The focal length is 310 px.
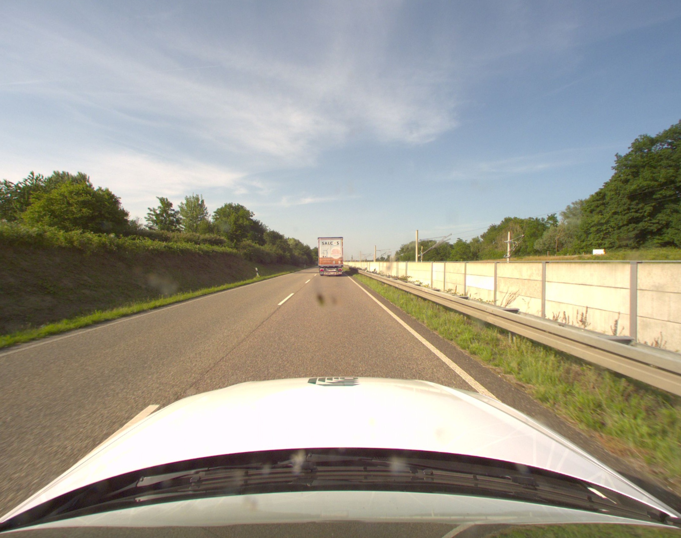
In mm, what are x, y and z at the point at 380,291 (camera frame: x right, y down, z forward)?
(1833, 1034, 14629)

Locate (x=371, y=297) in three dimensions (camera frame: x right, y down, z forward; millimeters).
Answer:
(1260, 1169, 12872)

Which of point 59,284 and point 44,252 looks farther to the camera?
point 44,252

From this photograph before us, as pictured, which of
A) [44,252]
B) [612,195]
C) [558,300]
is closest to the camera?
[44,252]

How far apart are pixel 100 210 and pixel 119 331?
91.3ft

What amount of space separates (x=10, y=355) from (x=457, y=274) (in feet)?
96.5

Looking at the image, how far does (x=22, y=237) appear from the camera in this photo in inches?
454

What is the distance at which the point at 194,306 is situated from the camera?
34.3 ft

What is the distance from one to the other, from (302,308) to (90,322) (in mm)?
5586

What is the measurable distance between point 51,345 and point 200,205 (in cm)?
7012

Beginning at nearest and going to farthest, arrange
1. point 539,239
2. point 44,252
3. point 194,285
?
point 44,252 < point 194,285 < point 539,239

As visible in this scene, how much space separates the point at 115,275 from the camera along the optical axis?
14.1 meters

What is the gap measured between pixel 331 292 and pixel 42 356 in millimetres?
11263

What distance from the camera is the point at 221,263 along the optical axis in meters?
29.5

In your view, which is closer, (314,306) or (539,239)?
(314,306)

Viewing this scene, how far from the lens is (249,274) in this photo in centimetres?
3401

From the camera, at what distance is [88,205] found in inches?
1069

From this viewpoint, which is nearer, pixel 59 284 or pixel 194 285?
pixel 59 284

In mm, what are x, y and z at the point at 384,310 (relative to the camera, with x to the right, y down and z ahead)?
(1326, 1251, 9558)

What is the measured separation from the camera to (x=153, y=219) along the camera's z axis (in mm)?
51489

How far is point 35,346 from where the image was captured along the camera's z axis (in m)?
5.44

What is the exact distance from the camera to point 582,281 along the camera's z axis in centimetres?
1492

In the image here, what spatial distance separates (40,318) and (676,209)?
73.7 m
